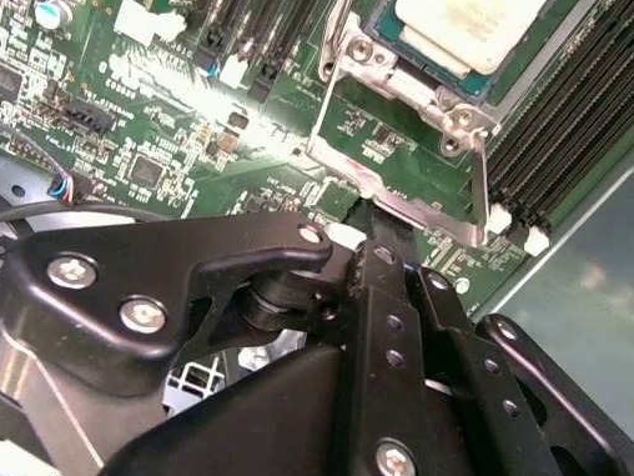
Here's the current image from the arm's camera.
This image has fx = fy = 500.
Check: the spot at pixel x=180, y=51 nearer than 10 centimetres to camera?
no

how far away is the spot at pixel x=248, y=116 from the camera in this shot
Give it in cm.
19.4 centimetres

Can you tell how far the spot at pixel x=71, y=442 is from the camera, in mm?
62 millimetres

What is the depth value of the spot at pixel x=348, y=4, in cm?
17.0 centimetres

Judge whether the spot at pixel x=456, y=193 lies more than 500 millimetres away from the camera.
no

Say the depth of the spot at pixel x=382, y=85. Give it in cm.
18.0 centimetres

